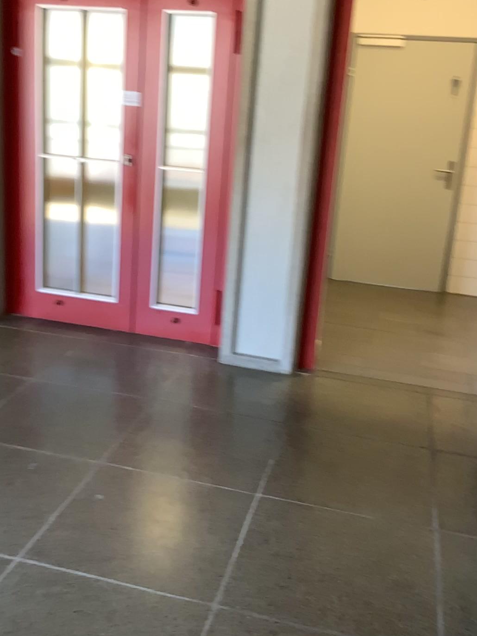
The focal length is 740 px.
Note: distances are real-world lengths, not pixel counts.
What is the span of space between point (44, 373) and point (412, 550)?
2150 millimetres

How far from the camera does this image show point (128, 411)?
362cm

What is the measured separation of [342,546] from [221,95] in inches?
102

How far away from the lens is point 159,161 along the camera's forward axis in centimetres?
438

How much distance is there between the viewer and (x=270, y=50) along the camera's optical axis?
382cm

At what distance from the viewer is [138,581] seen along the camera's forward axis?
241 cm

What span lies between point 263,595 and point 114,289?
106 inches

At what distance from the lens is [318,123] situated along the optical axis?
3877mm

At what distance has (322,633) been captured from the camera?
2259 millimetres

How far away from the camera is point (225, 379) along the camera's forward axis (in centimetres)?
409

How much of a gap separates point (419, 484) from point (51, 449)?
155 centimetres

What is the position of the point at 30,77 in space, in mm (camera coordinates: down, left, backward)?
(-1461, 1265, -4410)

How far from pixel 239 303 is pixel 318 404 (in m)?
0.77

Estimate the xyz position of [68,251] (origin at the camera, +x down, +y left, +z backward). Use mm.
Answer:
(-427, 1092, -4730)

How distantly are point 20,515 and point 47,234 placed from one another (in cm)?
242

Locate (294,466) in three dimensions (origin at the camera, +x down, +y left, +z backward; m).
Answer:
(0.63, -0.24, -3.23)

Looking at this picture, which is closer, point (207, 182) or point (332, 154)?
point (332, 154)

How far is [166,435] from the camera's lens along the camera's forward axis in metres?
3.41

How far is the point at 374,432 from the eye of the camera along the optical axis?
142 inches
